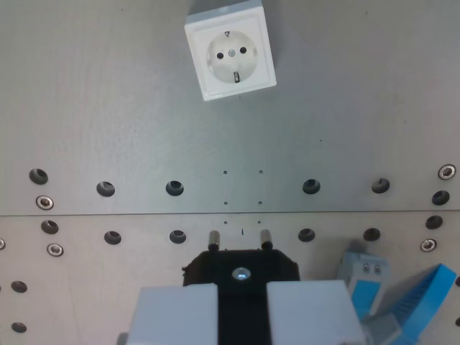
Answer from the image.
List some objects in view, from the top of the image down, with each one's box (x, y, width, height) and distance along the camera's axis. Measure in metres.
white power socket: [185, 0, 92, 101], 0.346 m
blue plastic part: [391, 264, 65, 81], 0.493 m
blue plastic part: [351, 280, 29, 41], 0.462 m

